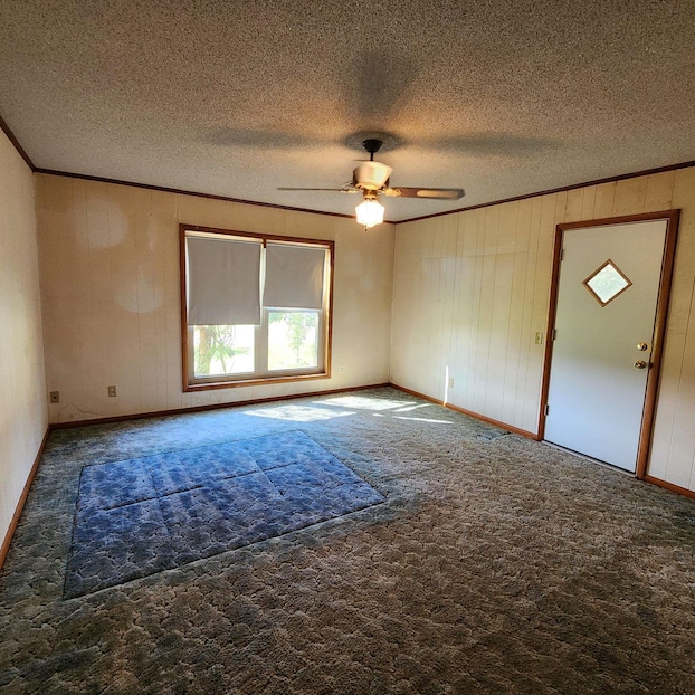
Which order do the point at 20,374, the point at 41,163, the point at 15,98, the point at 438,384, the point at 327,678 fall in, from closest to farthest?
the point at 327,678, the point at 15,98, the point at 20,374, the point at 41,163, the point at 438,384

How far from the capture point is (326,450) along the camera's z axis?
3.65 m

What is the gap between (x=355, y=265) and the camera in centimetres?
558

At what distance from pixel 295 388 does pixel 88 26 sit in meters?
4.17

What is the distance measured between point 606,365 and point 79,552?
3.98 meters

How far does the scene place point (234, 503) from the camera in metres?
2.74

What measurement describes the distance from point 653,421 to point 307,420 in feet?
10.3

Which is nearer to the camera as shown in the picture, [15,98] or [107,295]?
[15,98]

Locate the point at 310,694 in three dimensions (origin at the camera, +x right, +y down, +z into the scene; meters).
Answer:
(-0.14, 1.25, 1.48)

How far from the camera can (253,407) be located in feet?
16.1

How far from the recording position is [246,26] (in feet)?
5.16

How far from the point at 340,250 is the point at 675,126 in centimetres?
369

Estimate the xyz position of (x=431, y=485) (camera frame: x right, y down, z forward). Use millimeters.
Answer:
(636, 1040, 3063)

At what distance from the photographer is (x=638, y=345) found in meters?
3.23

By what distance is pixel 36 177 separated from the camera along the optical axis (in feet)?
12.1

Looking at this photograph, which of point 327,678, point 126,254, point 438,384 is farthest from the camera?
point 438,384

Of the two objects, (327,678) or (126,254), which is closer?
(327,678)

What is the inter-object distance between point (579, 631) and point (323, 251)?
14.9ft

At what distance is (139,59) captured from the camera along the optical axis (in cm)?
182

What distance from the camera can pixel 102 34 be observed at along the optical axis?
5.40 feet

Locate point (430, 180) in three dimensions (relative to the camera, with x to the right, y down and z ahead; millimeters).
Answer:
(734, -1473, 3568)

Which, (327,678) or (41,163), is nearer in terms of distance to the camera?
(327,678)

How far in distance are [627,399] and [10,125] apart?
4.90m
